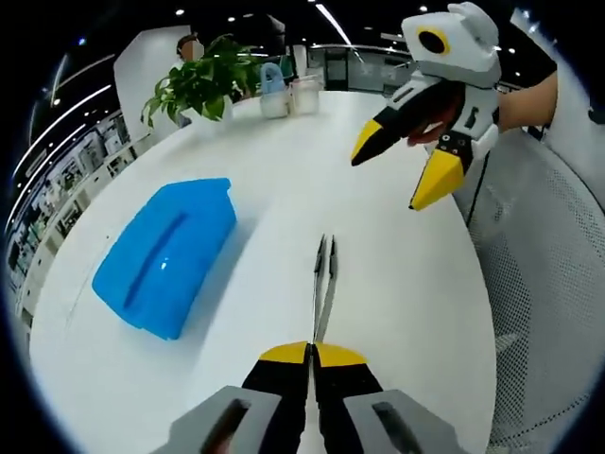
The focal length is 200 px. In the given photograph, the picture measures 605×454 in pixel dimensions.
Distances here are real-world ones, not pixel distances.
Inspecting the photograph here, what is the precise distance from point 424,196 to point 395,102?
10.7cm

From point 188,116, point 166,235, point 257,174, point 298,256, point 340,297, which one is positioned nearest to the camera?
point 340,297

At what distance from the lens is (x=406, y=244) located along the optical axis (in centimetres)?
18.6

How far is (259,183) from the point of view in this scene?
0.897 feet

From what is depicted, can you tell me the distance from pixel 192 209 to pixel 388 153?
13.34 inches

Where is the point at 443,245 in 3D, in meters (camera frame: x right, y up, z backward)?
(0.140, -0.002, -0.182)

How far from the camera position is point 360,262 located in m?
0.176

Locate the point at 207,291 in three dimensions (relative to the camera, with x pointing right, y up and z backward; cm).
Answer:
(-9.8, -4.4, -16.2)

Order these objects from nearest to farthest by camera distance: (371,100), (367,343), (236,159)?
(367,343), (236,159), (371,100)

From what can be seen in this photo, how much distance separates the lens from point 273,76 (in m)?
0.456

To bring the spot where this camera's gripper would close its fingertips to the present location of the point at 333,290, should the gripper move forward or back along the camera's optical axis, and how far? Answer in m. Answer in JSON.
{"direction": "forward", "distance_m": 0.044}

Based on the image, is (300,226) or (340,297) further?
(300,226)

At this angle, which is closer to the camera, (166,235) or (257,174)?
(166,235)

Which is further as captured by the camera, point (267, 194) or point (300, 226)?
point (267, 194)

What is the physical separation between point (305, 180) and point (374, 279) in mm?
172

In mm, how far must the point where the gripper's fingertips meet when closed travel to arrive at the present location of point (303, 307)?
38

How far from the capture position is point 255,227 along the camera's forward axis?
0.213 meters

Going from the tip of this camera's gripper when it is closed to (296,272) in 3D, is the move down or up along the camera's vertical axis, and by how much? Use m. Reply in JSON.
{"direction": "up", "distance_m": 0.033}

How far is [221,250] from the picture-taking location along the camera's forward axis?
7.63 inches

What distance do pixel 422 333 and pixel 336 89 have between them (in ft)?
20.014

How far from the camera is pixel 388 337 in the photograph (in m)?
0.130

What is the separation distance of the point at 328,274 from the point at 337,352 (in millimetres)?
84

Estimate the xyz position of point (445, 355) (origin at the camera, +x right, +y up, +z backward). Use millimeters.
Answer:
(103, -87, -112)

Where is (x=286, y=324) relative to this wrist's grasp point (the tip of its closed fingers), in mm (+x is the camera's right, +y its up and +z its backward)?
(-24, -3, -27)

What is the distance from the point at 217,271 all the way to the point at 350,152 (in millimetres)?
290

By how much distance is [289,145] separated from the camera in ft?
1.193

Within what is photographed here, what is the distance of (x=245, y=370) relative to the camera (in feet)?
0.388
